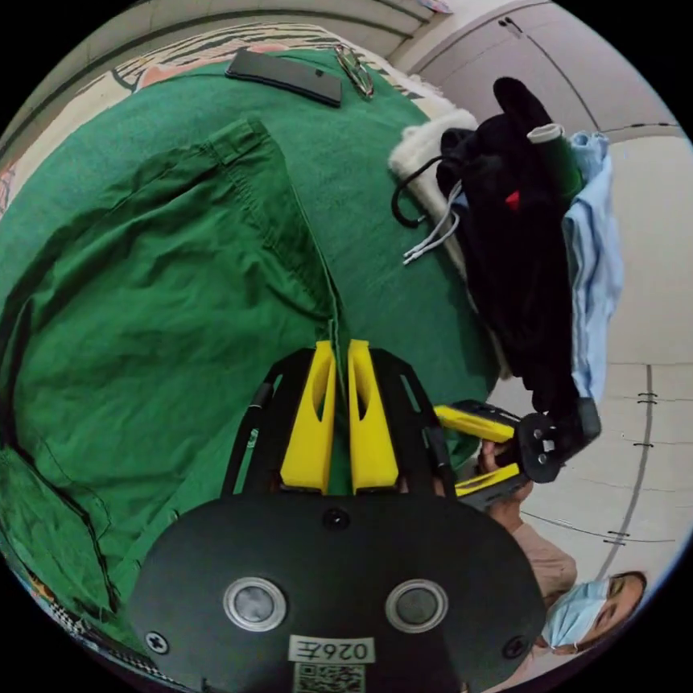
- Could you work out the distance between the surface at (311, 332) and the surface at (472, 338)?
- They're about 0.296 meters apart.
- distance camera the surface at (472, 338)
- It's about 0.372 meters away.
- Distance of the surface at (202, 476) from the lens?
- The surface at (202, 476) sits about 0.182 meters away.
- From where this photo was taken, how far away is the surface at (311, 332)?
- Its depth is about 0.238 meters.
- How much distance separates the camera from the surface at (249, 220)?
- Around 0.213 meters.
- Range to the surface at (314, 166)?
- I'd say 0.241 meters.
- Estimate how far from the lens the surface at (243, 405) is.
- The depth is 0.213 meters.
